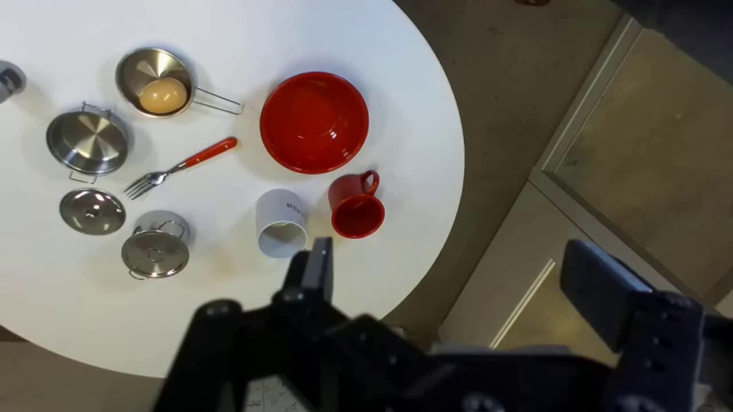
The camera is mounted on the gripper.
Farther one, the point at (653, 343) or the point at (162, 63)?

The point at (162, 63).

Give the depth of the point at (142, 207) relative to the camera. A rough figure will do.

69cm.

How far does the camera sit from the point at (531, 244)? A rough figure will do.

140cm.

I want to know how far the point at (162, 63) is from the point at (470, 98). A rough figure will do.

99cm.

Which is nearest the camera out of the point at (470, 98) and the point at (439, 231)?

The point at (439, 231).

